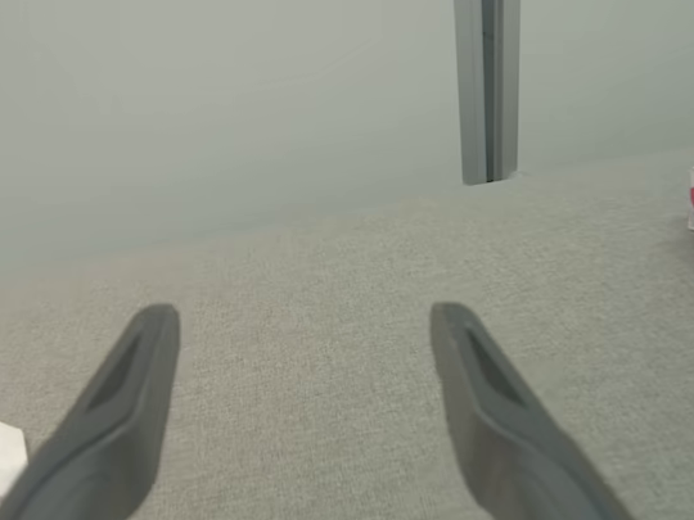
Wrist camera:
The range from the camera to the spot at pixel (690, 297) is 285 millimetres.
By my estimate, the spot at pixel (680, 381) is 241 millimetres from the camera.
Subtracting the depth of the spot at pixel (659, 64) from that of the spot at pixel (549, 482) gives -653 millimetres.
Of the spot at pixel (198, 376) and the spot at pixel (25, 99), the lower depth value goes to the spot at pixel (198, 376).
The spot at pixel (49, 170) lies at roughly 674 millimetres from the camera.
